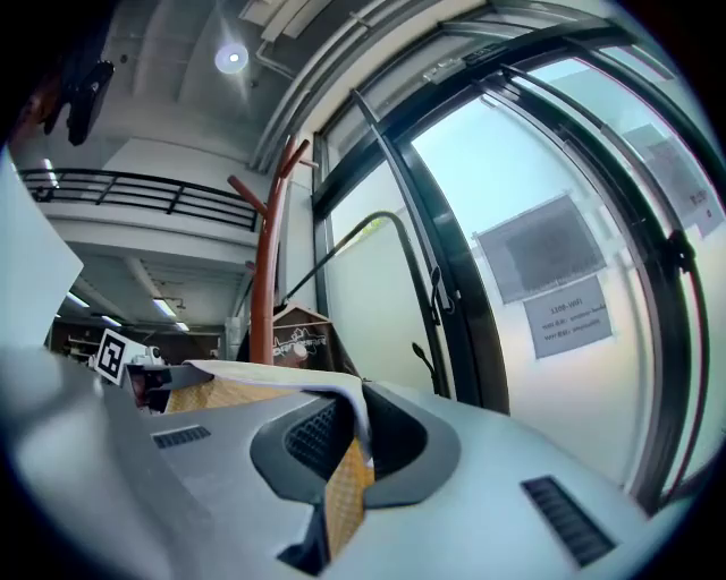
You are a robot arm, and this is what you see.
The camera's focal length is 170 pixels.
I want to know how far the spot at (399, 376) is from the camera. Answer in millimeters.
850
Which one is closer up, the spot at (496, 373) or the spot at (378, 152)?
spot at (496, 373)
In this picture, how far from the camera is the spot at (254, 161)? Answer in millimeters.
2546
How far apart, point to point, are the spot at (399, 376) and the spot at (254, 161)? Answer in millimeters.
4247
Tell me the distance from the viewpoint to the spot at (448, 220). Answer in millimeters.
698
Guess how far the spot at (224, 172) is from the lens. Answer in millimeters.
2202
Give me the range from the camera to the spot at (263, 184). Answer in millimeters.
2757
